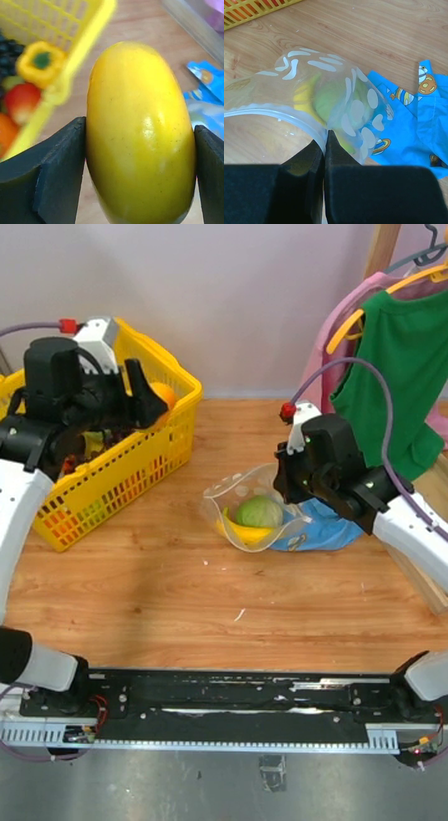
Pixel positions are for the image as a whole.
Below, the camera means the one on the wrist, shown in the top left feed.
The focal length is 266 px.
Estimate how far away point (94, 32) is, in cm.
28.6
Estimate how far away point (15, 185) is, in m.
0.064
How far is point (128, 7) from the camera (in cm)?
59.5
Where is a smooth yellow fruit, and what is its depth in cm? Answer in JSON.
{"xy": [139, 138], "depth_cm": 11.2}
